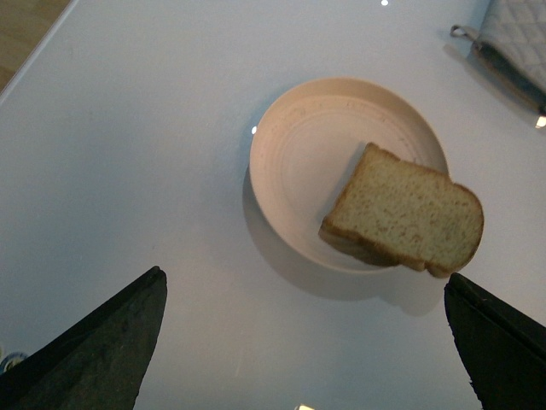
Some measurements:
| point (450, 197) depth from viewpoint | 0.323 m |
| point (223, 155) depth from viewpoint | 0.361 m |
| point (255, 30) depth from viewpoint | 0.421 m |
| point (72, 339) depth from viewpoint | 0.069 m |
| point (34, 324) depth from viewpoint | 0.298 m |
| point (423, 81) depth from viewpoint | 0.426 m |
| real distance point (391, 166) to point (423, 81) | 0.161 m |
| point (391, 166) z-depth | 0.343 m |
